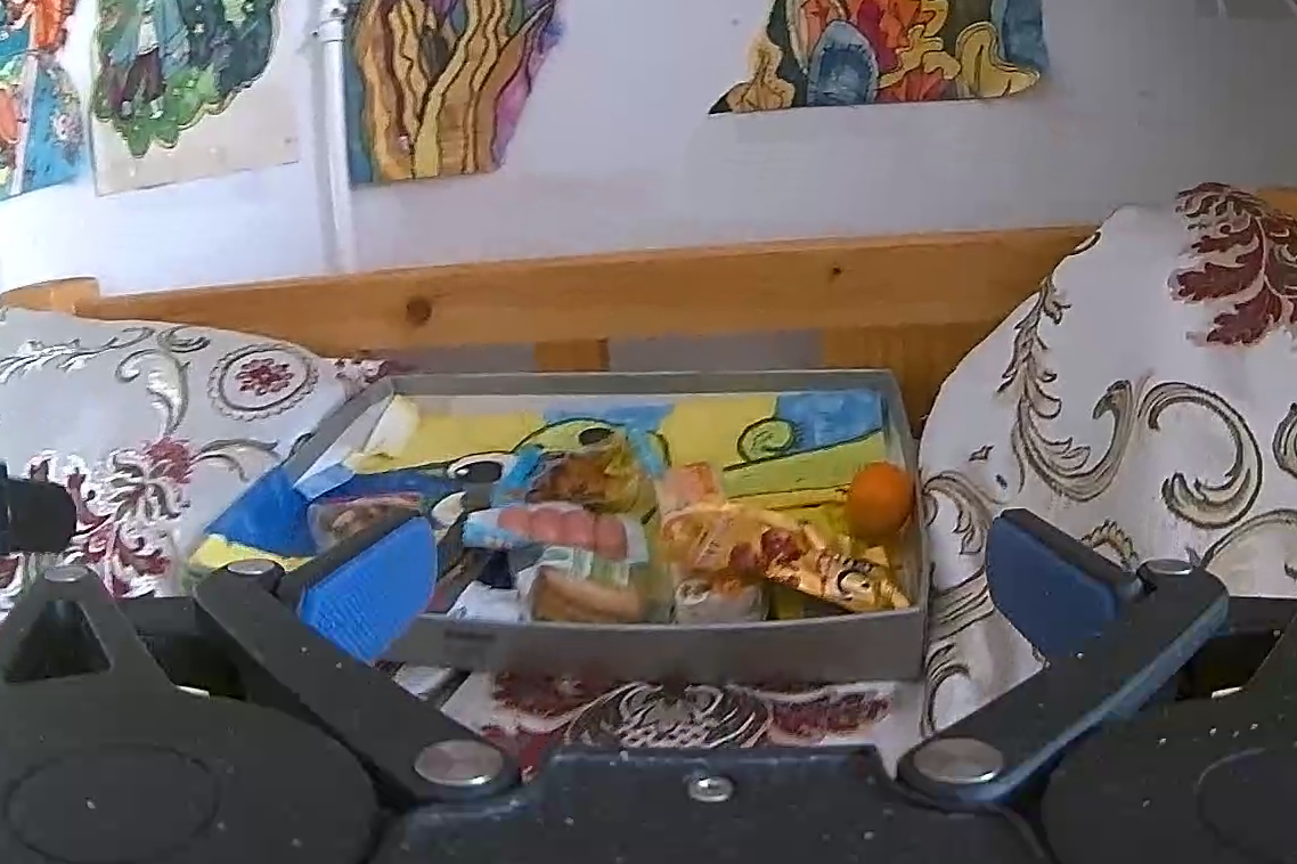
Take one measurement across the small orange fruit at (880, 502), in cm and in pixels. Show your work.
Actual size ≈ 3.6 cm
Opposite edges: (880, 463), (880, 540)
Size in pixels = 540 - 463 = 77 px
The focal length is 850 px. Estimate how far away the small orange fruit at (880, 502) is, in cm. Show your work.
Distance from the camera = focal length × actual size / size in pixels = 850 × 3.6 / 77 = 39.7 cm
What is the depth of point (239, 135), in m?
0.631
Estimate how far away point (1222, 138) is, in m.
0.534
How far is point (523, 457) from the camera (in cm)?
47.9
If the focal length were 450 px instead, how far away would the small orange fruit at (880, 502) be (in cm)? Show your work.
Distance from the camera = focal length × actual size / size in pixels = 450 × 3.6 / 77 = 21.0 cm
